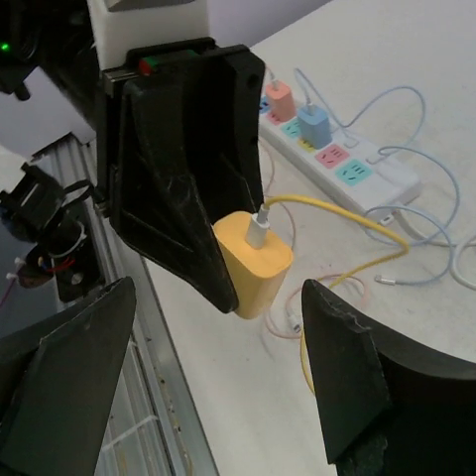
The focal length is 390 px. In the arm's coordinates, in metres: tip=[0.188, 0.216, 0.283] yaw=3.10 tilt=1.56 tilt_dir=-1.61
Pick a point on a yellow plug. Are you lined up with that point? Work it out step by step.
Yellow plug: at (259, 265)
Going straight down, the gripper lands at: (318, 437)
Gap right in the picture ≈ 0.009 m (measured parallel to the ground, though from here the point appears left of the landing spot)
Gap up in the picture ≈ 0.030 m
Picture right, in the arm's axes = (cos(yaw), sin(yaw)) = (cos(3.10), sin(3.10)) = (-0.999, 0.042)
Picture up, in the arm's axes = (-sin(yaw), cos(yaw)) = (-0.042, -0.999)
Move = gap right × picture right + gap up × picture up = 0.009 × (-0.999, 0.042) + 0.030 × (-0.042, -0.999) = (-0.010, -0.030) m
Target = tip + move = (0.188, 0.216) + (-0.010, -0.030) = (0.178, 0.186) m
Length of the move = √((-0.010)² + (-0.030)²) = 0.032 m
Lined up (within 0.02 m)? 0.032 ≥ 0.02, so no
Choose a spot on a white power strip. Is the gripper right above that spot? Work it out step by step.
White power strip: at (360, 185)
Going straight down, the gripper lands at: (318, 437)
Gap right in the picture ≈ 0.089 m
Gap up in the picture ≈ 0.254 m
Picture right, in the arm's axes = (cos(yaw), sin(yaw)) = (cos(3.10), sin(3.10)) = (-0.999, 0.042)
Picture up, in the arm's axes = (-sin(yaw), cos(yaw)) = (-0.042, -0.999)
Move = gap right × picture right + gap up × picture up = 0.089 × (-0.999, 0.042) + 0.254 × (-0.042, -0.999) = (-0.100, -0.250) m
Target = tip + move = (0.188, 0.216) + (-0.100, -0.250) = (0.088, -0.034) m
Length of the move = √((-0.100)² + (-0.250)²) = 0.269 m
Lined up (within 0.02 m)? 0.269 ≥ 0.02, so no
